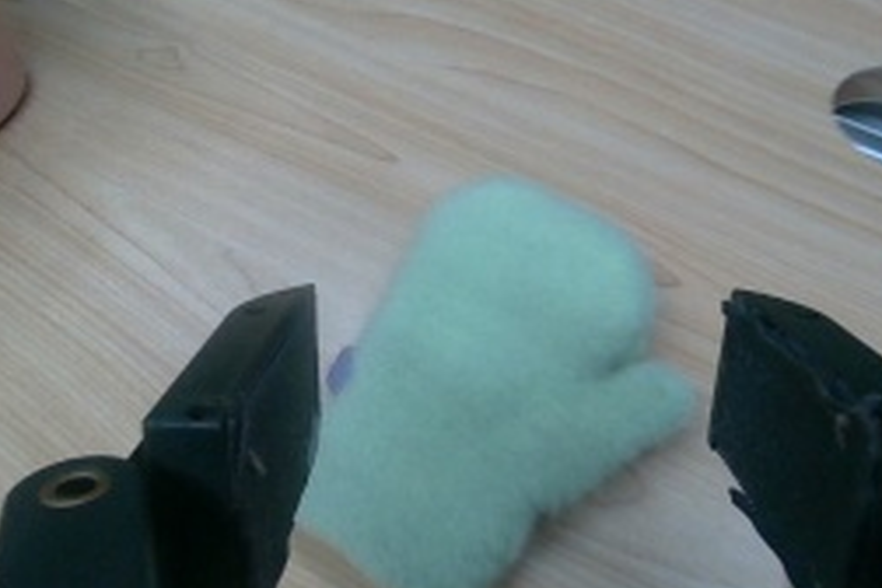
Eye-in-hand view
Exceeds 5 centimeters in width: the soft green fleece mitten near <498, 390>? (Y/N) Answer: Y
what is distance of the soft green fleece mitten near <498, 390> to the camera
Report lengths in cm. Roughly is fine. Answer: The camera is 19 centimeters from the soft green fleece mitten near <498, 390>.
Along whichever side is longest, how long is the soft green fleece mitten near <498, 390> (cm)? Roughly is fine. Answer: close to 11 centimeters
